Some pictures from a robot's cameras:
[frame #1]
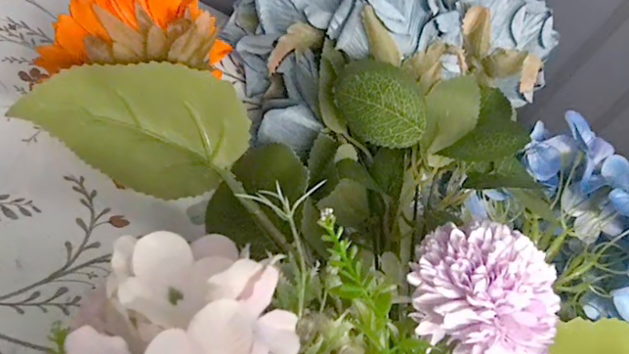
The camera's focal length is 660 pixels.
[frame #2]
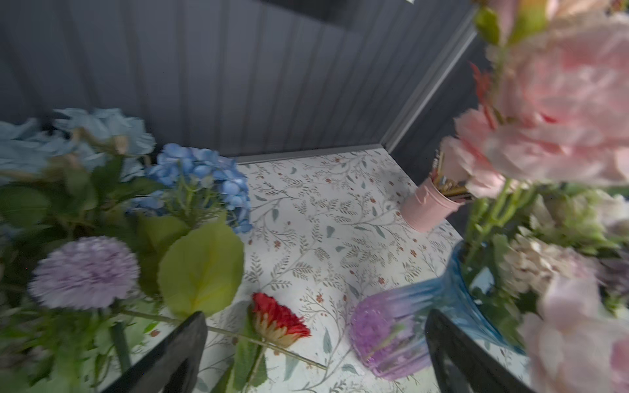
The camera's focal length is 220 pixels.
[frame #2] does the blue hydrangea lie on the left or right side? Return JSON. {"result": "left"}
